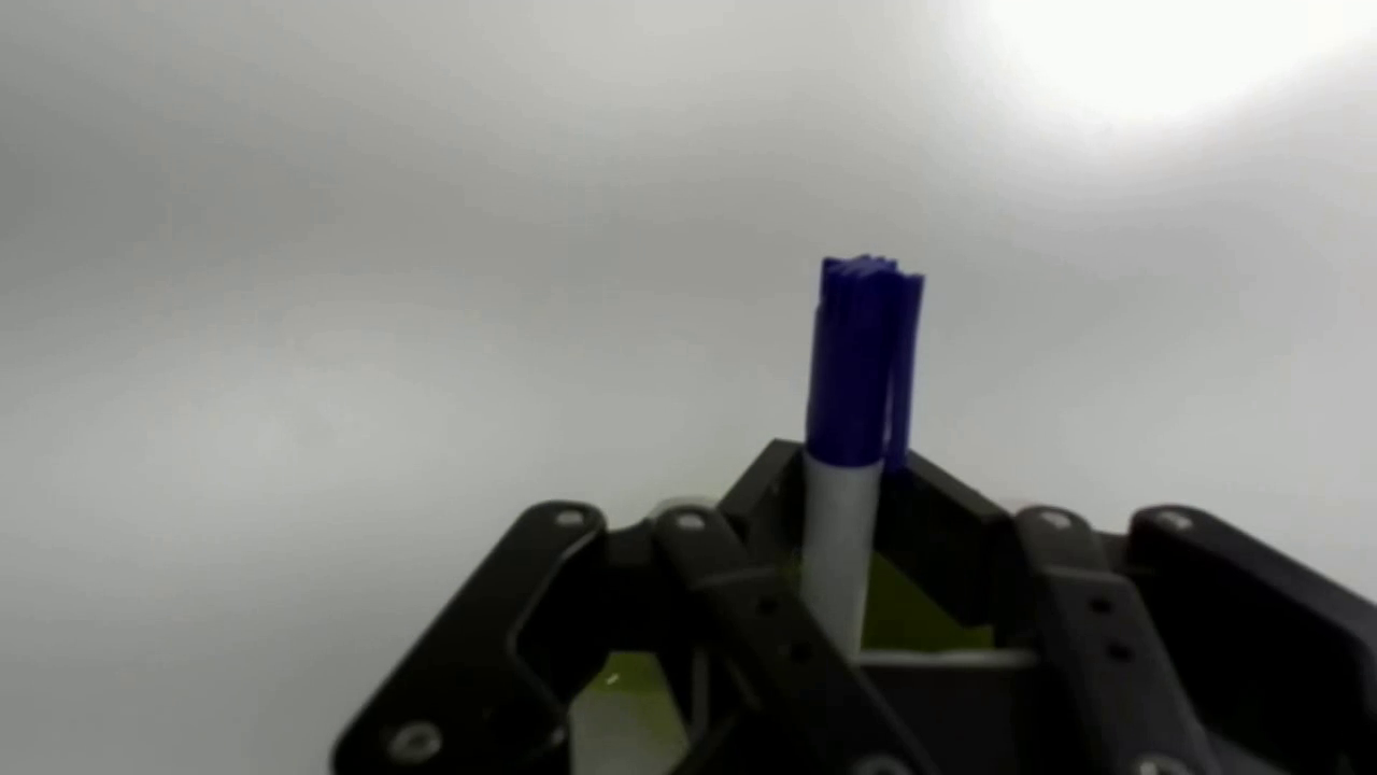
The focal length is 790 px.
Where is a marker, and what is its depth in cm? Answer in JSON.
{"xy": [872, 294], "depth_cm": 13.5}
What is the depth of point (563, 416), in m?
0.255
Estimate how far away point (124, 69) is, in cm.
23.2
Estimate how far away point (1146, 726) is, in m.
0.075
